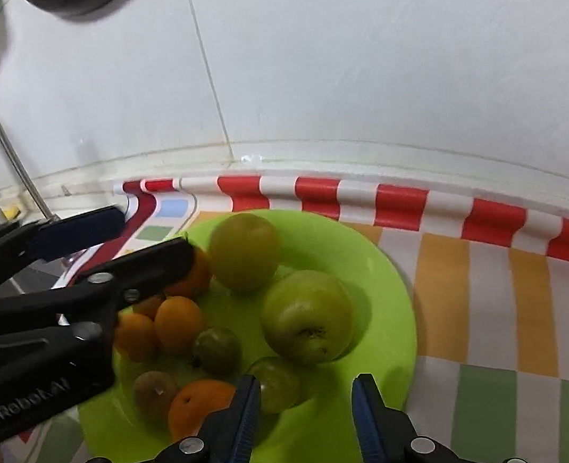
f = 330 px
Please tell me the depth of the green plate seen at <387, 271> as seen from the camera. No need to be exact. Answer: 0.19 m
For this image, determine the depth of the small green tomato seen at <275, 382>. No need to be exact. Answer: 0.15 m
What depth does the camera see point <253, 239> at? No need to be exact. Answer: 0.20 m
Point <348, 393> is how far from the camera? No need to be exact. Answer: 0.14 m
